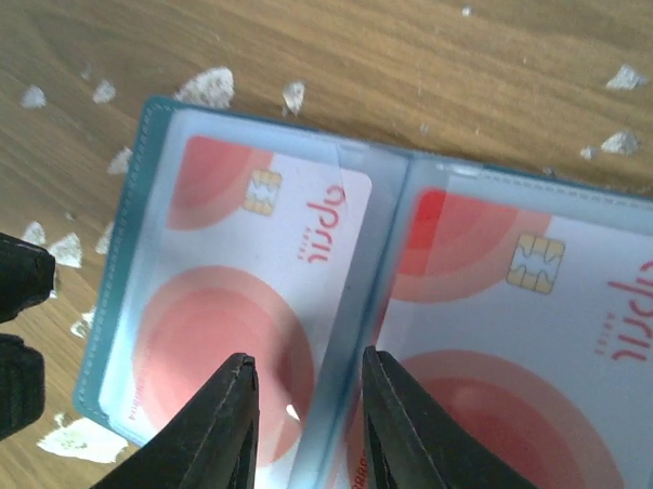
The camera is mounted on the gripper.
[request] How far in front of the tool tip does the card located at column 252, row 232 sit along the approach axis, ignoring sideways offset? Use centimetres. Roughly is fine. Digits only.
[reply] 3
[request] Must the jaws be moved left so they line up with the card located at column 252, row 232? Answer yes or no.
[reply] Yes.
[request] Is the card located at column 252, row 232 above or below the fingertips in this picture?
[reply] Above.
